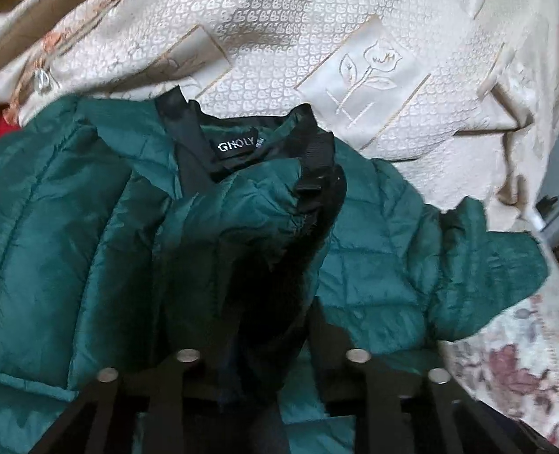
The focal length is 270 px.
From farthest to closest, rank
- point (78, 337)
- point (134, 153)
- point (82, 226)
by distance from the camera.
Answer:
point (134, 153), point (82, 226), point (78, 337)

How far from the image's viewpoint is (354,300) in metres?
0.237

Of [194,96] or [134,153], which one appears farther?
[194,96]

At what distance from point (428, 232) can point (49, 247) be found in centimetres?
33.8

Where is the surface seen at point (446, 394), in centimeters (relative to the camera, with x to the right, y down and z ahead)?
(4.6, 4.5, 5.3)

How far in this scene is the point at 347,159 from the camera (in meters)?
0.282

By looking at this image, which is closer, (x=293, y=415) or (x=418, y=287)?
(x=293, y=415)

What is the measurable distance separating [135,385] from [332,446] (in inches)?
5.80

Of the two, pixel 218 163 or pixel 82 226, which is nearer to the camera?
pixel 82 226

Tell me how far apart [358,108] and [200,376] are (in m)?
0.321

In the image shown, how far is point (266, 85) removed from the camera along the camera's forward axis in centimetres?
27.4

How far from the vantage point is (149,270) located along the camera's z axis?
6.06 inches

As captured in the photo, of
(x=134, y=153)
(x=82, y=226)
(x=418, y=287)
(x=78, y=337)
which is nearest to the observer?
(x=78, y=337)

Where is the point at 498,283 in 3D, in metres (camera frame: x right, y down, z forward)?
(0.360, 0.089, 0.330)

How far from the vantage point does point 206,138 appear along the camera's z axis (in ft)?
0.735

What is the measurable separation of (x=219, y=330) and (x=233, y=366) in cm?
1.6

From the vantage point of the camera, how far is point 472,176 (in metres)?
0.380

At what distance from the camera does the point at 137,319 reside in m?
0.136

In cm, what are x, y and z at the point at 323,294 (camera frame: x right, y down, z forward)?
(3.9, 6.0, 23.1)

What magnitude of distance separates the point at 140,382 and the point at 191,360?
1.9 cm

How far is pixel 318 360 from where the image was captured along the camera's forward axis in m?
0.074

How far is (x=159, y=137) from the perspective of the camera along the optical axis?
0.209m

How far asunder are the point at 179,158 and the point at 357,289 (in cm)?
19.7
